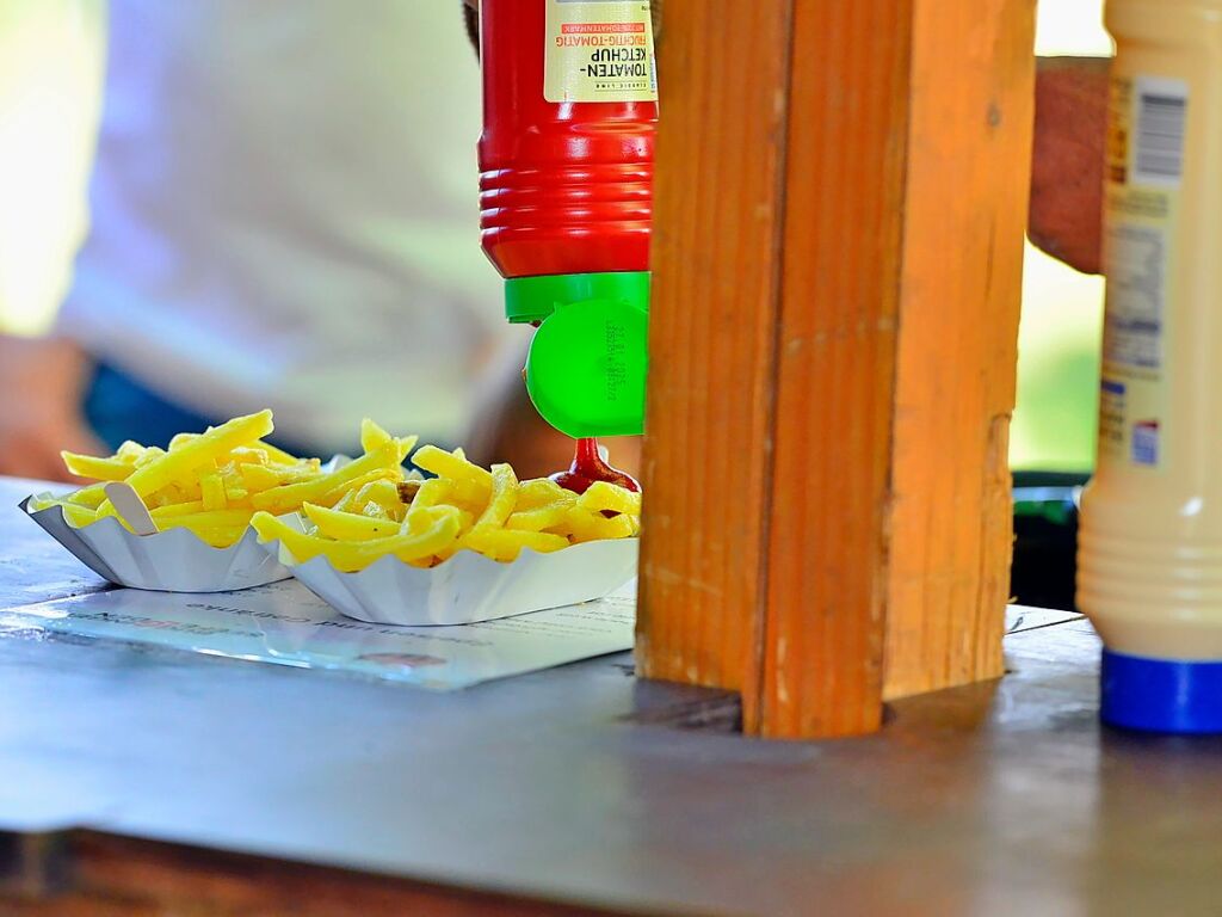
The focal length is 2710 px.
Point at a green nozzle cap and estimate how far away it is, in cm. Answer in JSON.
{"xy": [586, 349], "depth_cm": 113.4}
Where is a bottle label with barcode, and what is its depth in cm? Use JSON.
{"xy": [1139, 262], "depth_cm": 92.3}
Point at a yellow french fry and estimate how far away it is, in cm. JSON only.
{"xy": [360, 549], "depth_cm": 106.2}
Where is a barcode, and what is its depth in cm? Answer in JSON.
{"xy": [1160, 136], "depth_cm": 91.4}
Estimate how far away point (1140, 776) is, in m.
0.905
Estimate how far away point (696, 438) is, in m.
0.986
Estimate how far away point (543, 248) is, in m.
1.232
